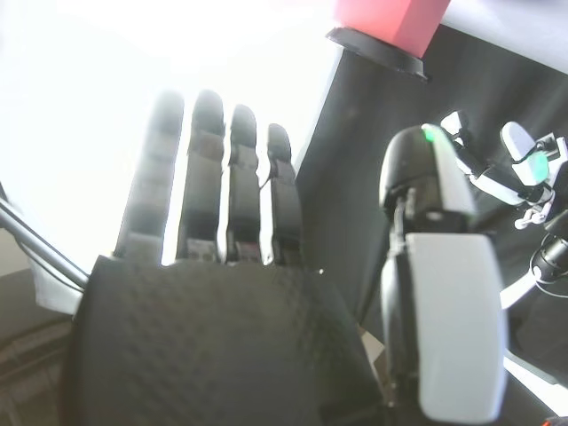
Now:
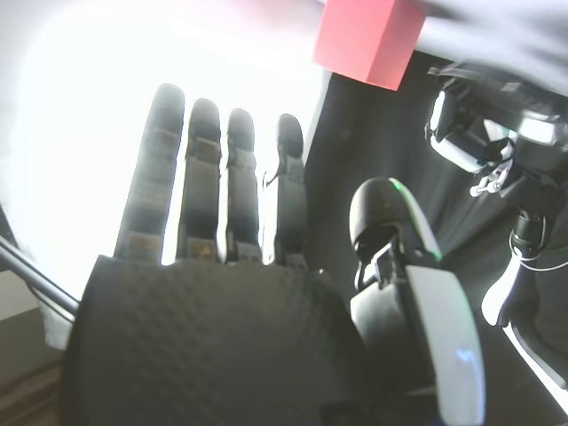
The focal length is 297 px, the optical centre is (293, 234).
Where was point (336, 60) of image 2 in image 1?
[362, 15]
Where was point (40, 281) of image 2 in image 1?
[30, 238]
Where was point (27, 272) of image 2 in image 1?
[19, 229]
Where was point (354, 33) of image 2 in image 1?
out of view
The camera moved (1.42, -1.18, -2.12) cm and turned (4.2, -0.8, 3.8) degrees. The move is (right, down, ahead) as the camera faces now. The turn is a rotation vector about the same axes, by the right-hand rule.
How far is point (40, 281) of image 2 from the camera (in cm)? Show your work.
In image 1: (30, 238)
Lens distortion: too large to triangulate
Depth by eye ≈ 46.4 cm
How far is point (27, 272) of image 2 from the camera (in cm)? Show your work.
In image 1: (19, 229)
Lens distortion: too large to triangulate
Depth by eye ≈ 45.7 cm
